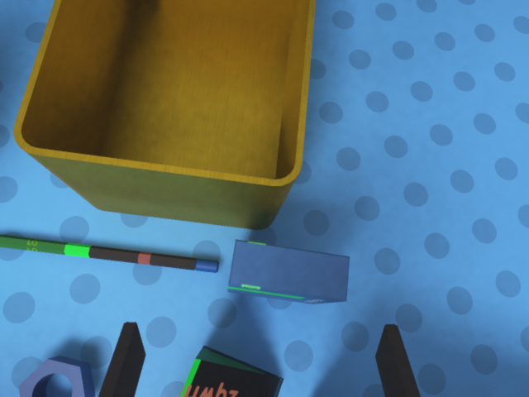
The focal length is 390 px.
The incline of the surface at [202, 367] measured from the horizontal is 53°.
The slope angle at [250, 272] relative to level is 0°.
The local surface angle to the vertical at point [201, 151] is 90°.
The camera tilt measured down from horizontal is 73°.
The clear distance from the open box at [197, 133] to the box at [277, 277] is 22 mm.
